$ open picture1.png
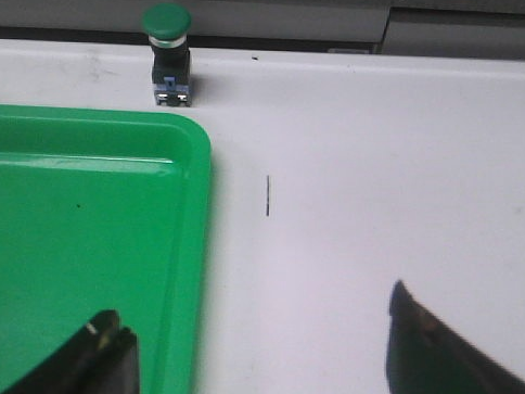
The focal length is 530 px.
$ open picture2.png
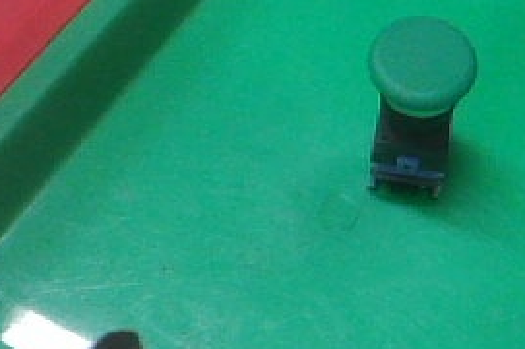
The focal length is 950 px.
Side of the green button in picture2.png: right.
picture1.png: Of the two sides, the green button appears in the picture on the left.
